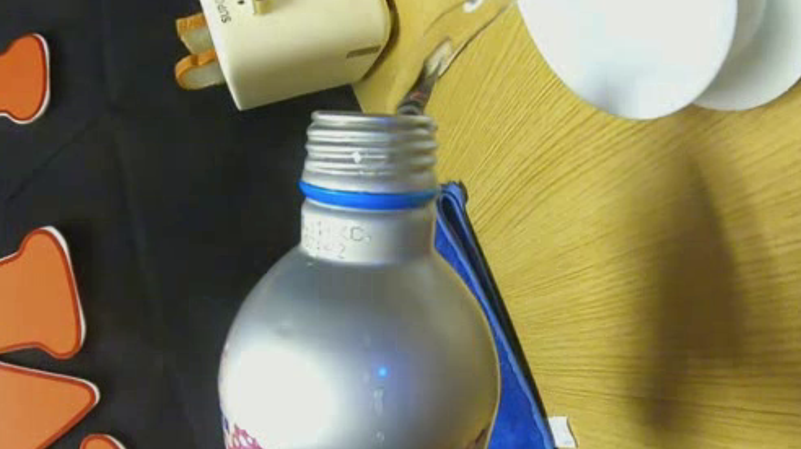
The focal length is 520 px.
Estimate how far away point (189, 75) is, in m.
0.46
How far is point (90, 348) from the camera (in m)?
0.47
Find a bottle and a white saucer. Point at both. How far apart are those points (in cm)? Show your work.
Bottle: pixel (355, 355), depth ~ 8.9 cm
White saucer: pixel (731, 95), depth ~ 10.8 cm
Difference in the image plane ~ 12.9 cm
Depth difference = 10.8 - 8.9 = 1.9 cm
Distance = sqrt(difference in the image plane**2 + depth difference**2) = sqrt(12.9**2 + 1.9**2) = 13.0 cm
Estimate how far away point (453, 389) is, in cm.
9.2
